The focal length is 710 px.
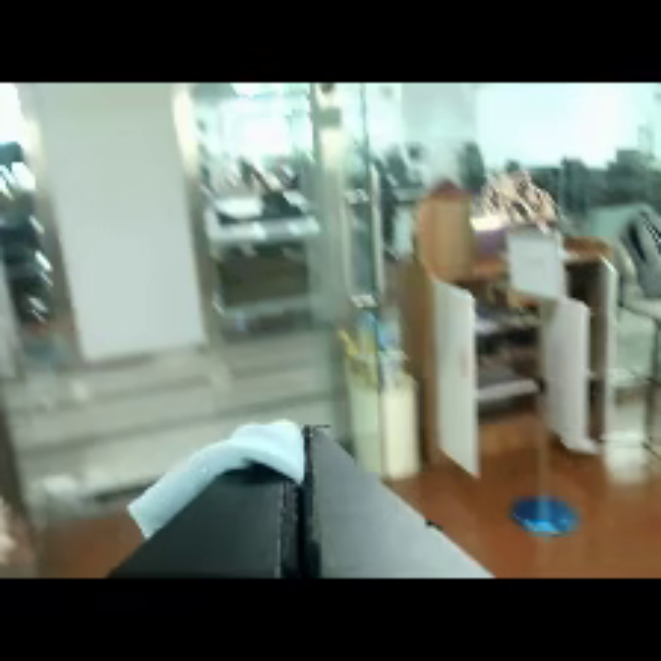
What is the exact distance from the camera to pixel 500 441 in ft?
10.956
